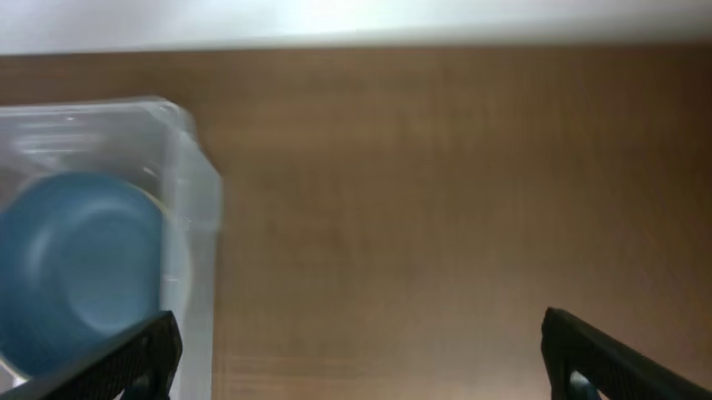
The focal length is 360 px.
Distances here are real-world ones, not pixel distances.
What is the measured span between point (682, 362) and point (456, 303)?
0.794 feet

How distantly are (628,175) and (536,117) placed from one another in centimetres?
12.5

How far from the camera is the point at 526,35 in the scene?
472 millimetres

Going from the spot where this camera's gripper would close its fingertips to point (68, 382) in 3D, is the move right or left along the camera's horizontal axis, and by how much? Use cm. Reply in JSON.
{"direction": "left", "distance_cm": 4.8}

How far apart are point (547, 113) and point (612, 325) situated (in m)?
0.25

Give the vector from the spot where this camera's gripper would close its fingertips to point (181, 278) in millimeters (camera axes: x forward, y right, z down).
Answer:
(184, -132, 27)

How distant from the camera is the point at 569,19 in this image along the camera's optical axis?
45.3 cm

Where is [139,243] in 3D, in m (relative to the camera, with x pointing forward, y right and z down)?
(0.411, -0.244, 0.051)

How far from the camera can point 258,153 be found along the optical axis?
441 millimetres

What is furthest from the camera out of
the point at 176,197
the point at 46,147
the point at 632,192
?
the point at 632,192

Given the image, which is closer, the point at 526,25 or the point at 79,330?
the point at 79,330

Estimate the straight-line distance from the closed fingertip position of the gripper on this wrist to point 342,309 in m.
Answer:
0.32

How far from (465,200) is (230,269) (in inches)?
11.11

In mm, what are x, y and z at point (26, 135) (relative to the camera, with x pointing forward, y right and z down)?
(331, -303, -59)

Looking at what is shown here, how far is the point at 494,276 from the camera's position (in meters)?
0.40

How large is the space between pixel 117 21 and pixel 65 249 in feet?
0.91

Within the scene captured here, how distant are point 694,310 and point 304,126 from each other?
486 millimetres

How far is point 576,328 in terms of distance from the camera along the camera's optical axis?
80 mm

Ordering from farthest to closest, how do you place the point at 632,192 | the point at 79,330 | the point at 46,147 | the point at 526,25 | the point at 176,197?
the point at 526,25
the point at 632,192
the point at 79,330
the point at 46,147
the point at 176,197

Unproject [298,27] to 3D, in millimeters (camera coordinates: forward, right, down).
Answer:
(456, -69, -218)

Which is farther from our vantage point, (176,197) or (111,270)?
(111,270)

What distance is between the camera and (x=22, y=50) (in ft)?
1.56

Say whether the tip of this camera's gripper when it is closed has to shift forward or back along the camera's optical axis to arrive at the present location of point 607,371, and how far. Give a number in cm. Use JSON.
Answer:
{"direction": "back", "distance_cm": 2.5}

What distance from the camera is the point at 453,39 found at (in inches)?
18.61

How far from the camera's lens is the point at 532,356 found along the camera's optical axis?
15.10 inches

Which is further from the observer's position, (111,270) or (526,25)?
(526,25)

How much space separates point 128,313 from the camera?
0.40 m
